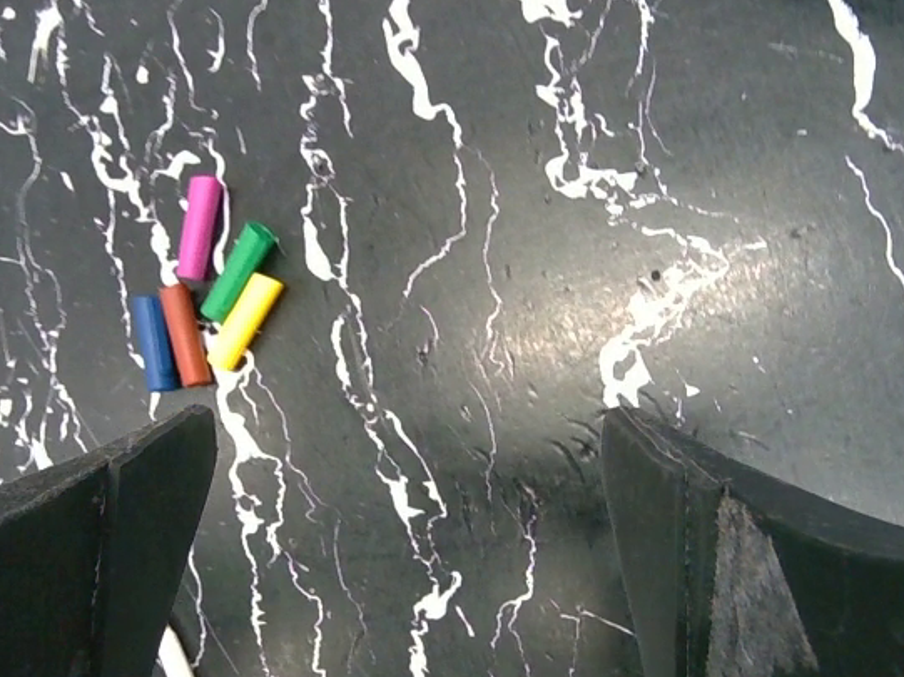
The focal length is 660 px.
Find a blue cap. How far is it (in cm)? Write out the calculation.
Pixel: (152, 338)
Edges: (142, 296), (164, 390)
Size in pixels = √((164 − 142)² + (390 − 296)²) = 97 px
Actual size ≈ 4.0 cm
Depth = focal length × actual size / size in pixels = 660 × 4.0 / 97 = 27.2 cm
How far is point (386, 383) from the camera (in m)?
0.247
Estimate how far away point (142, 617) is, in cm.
11.0
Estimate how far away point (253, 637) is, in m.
0.256
